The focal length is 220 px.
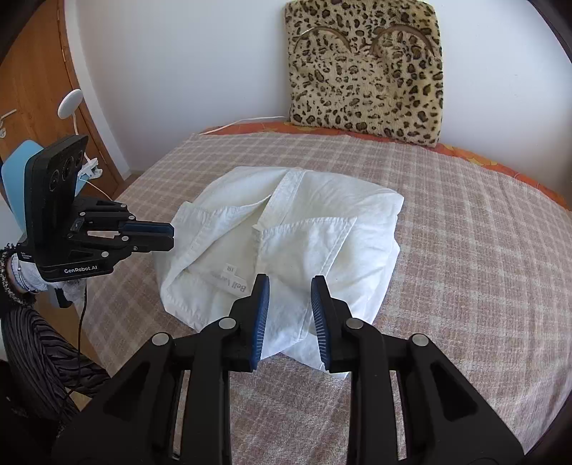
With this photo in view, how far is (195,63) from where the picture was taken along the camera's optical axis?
0.634 meters

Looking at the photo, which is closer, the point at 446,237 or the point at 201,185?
the point at 446,237

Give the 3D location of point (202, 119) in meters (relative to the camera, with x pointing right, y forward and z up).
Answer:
(-0.375, 0.830, 0.481)

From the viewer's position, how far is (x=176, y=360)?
0.061m

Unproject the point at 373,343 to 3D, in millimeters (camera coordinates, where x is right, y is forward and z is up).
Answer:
(30, 66, -40)

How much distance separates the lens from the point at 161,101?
0.818m

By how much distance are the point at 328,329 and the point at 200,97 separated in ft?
3.183

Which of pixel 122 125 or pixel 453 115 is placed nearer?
pixel 453 115

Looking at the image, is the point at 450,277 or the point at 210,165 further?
the point at 210,165

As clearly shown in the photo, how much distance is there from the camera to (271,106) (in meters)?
0.687

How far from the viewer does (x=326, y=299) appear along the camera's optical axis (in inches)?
3.83

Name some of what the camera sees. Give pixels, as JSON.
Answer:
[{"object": "wooden door", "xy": [32, 72]}, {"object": "blue chair", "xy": [14, 168]}, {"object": "leopard-print cushion", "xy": [365, 72]}, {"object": "white shirt", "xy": [304, 222]}]

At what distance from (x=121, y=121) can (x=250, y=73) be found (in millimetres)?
1100

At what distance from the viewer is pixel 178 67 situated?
0.660m

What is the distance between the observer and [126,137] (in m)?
1.131

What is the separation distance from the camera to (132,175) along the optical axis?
56.82 inches

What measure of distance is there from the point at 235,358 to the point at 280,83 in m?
0.755

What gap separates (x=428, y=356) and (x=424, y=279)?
0.181 meters
